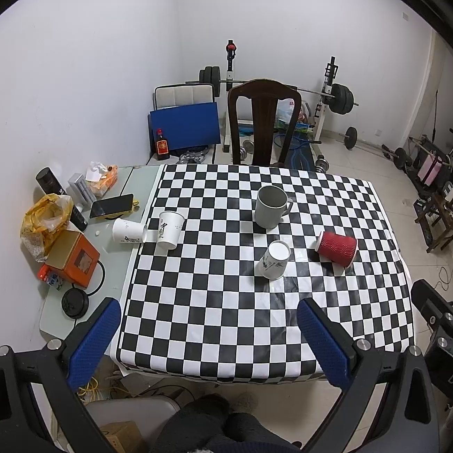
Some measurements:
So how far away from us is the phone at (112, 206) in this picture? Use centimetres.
Close to 60.2 cm.
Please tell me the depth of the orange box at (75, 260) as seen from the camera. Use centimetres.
42.9 cm.
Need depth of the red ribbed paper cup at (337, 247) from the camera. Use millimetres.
It's roughly 439 mm from the lens.
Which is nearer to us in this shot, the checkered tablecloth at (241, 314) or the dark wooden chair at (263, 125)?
The nearer one is the checkered tablecloth.
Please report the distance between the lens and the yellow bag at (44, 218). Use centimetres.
It's 39.6 cm away.
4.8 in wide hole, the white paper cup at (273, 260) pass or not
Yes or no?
yes
